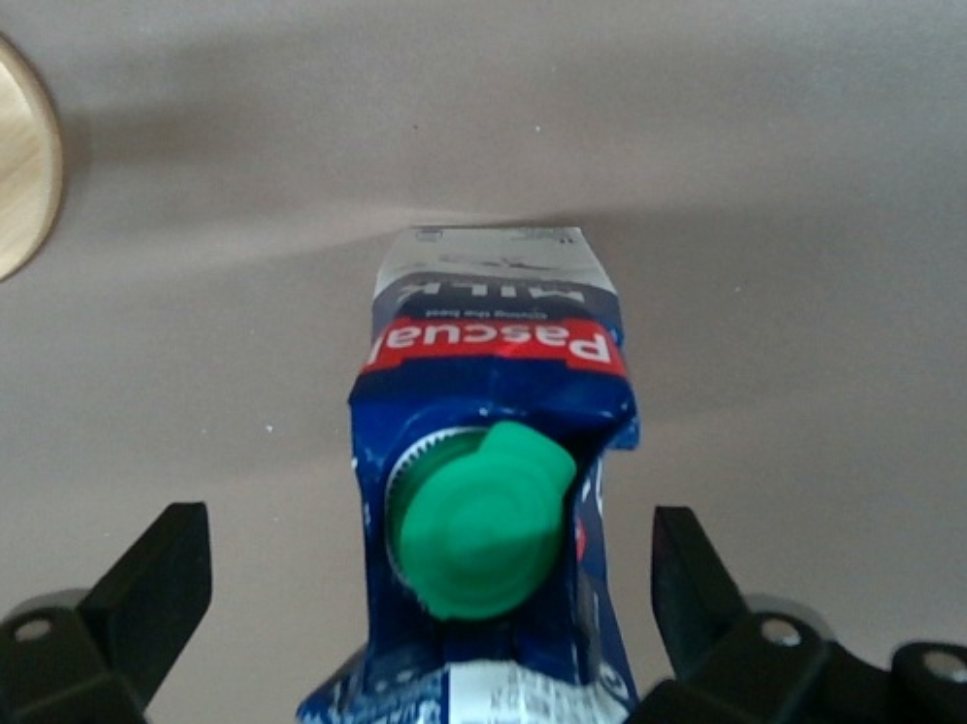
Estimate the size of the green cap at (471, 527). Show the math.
True span ≈ 3.7 cm
Endpoints: (406, 580), (568, 452)
Span in pixels = √((568 - 406)² + (580 - 452)²) = 206 px
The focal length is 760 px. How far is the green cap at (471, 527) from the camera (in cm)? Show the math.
Depth = focal length × true span / span in pixels = 760 × 3.7 / 206 = 13.7 cm
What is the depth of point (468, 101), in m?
0.30
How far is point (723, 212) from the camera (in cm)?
31.3
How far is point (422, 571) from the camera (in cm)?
13.4
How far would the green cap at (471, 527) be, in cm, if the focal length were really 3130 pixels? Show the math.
Depth = focal length × true span / span in pixels = 3130 × 3.7 / 206 = 56.2 cm
